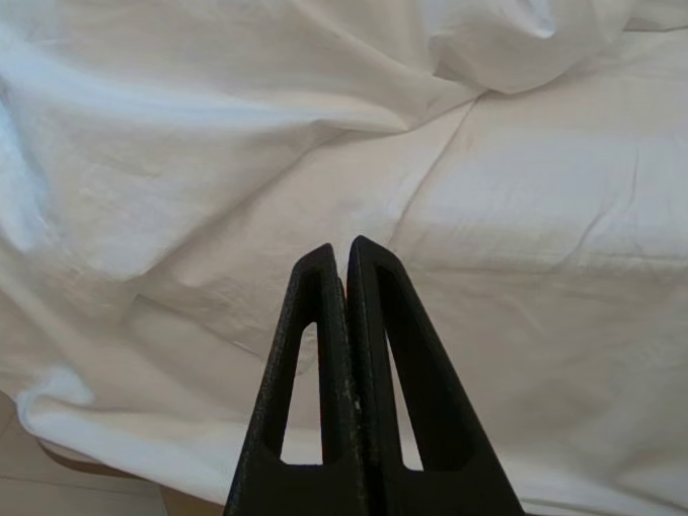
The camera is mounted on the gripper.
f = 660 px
**Question:** How far apart are the point at x=521, y=250 and the point at x=393, y=7 in real space, point to point?
**Answer:** Roughly 161 mm.

**Question:** How far apart are the point at x=145, y=492 and the point at x=531, y=269 in real space, point to point?
**Answer:** Roughly 639 mm.

**Question:** How far apart are the point at x=647, y=192 and the point at x=195, y=348 in real space, point to point?
**Answer:** Roughly 315 mm.

**Question:** Compute the depth of the point at x=531, y=269 in camera coordinates.
**Answer:** 414 mm, roughly.

**Question:** Compute the depth of the point at x=393, y=7 in camera coordinates.
**Answer:** Its depth is about 396 mm.

**Question:** Which object, the point at x=145, y=492 or the point at x=521, y=250, has more distance to the camera?
**Answer:** the point at x=145, y=492

**Question:** Estimate the distance between the camera and the point at x=647, y=192.
**Answer:** Looks like 410 mm.

**Question:** Which of the point at x=195, y=348 and the point at x=427, y=262 is the camera farther from?
**Answer:** The point at x=195, y=348.

